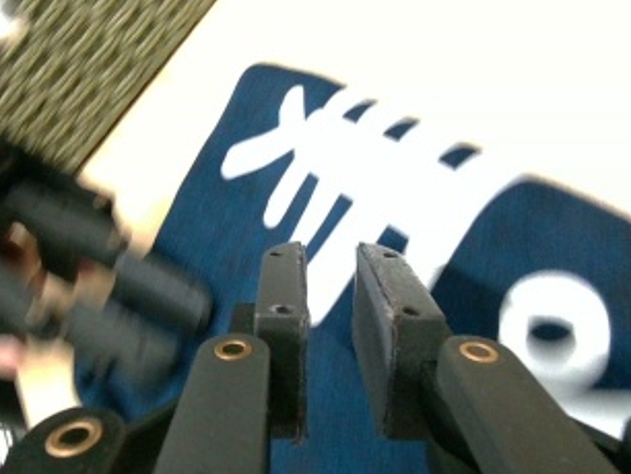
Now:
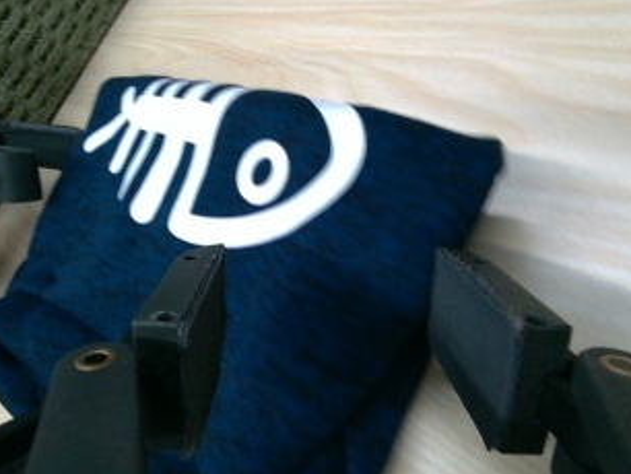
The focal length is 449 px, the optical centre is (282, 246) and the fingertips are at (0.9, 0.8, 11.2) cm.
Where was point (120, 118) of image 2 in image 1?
[280, 139]
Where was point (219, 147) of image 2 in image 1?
[465, 253]
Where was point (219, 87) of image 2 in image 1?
[471, 149]
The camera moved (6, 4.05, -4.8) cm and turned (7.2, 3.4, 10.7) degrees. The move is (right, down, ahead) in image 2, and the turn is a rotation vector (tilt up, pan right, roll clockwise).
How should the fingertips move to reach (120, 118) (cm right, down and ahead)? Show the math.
Same point in image 1: (280, 139)
Lens distortion: small
Corrected for the turn = (280, 139) rotated by (-7.2, -3.4, -10.7) degrees = (239, 201)
Shift in x = 239 - 120 = 119 px
Pixels from centre = 239 - 282 = -43 px
Depth = (focal length * move right - pixels from centre * move ahead) / shift = (449 * 6 - (-43) * (-4.8)) / 119 = (2694 - 206.4) / 119 = 2487.6 / 119 = 20.9 cm
Right of the camera = (x - centre x) * depth / focal length = (120 - 282) * 20.9 / 449 = -7.5 cm
Down from the camera = (y - centre y) * depth / focal length = (118 - 246) * 20.9 / 449 = -6.0 cm
From the fingertips = (right, down, depth) - fingertips = (-7.5, -6.0, 20.9) - (0.9, 0.8, 11.2) = (-8.4, -6.8, 9.7) cm
Is that point where the fingertips would close? no
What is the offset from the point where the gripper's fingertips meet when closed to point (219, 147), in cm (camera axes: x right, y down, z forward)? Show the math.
Same point in image 1: (465, 253)
Lens distortion: small
Corrected for the turn = (465, 253) rotated by (-7.2, -3.4, -10.7) degrees = (439, 277)
Shift in x = 439 - 219 = 220 px
Pixels from centre = 439 - 282 = 157 px
Depth = (focal length * move right - pixels from centre * move ahead) / shift = (449 * 6 - 157 * (-4.8)) / 220 = (2694 - (-753.6)) / 220 = 3447.6 / 220 = 15.7 cm
Right of the camera = (x - centre x) * depth / focal length = (219 - 282) * 15.7 / 449 = -2.2 cm
Down from the camera = (y - centre y) * depth / focal length = (147 - 246) * 15.7 / 449 = -3.5 cm
From the fingertips = (right, down, depth) - fingertips = (-2.2, -3.5, 15.7) - (0.9, 0.8, 11.2) = (-3.1, -4.3, 4.5) cm
Is that point where the fingertips would close? no
